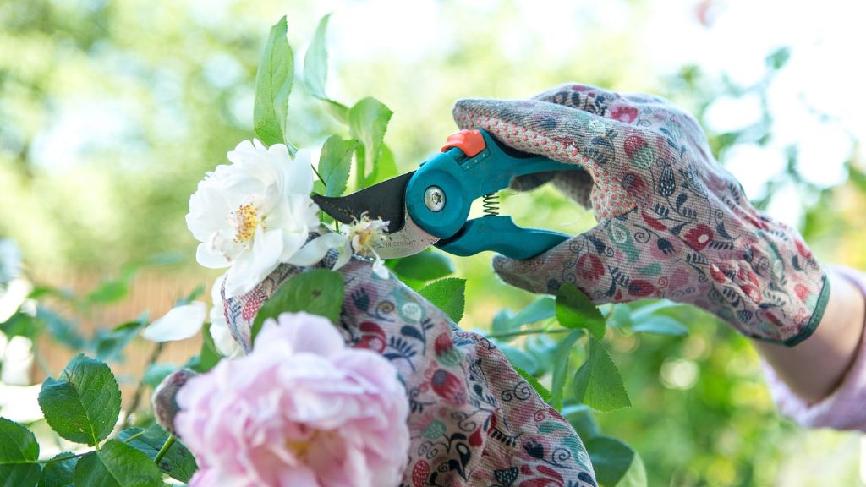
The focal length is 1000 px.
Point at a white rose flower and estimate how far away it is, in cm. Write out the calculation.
Location: (255, 214)
Opposite edges: (226, 296), (285, 146)
Size in pixels = √((285 - 226)² + (296 - 146)²) = 161 px
True size ≈ 7.0 cm
Depth = focal length · true size / size in pixels = 1000 · 7.0 / 161 = 43.5 cm
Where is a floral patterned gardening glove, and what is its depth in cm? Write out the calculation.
Location: (654, 214)
Opposite edges: (462, 100), (818, 320)
Size in pixels = √((818 - 462)² + (320 - 100)²) = 418 px
True size ≈ 22.8 cm
Depth = focal length · true size / size in pixels = 1000 · 22.8 / 418 = 54.5 cm
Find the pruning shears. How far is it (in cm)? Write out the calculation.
Location: (450, 200)
Opposite edges: (320, 208), (580, 169)
Size in pixels = √((580 - 320)² + (208 - 169)²) = 263 px
True size ≈ 13.4 cm
Depth = focal length · true size / size in pixels = 1000 · 13.4 / 263 = 51.0 cm
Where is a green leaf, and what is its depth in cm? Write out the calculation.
Location: (274, 87)
Opposite edges: (268, 144), (284, 15)
Size in pixels = √((284 - 268)² + (144 - 15)²) = 130 px
True size ≈ 6.1 cm
Depth = focal length · true size / size in pixels = 1000 · 6.1 / 130 = 46.9 cm
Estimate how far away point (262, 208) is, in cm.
43.4
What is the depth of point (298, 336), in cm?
37.1
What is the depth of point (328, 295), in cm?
40.3
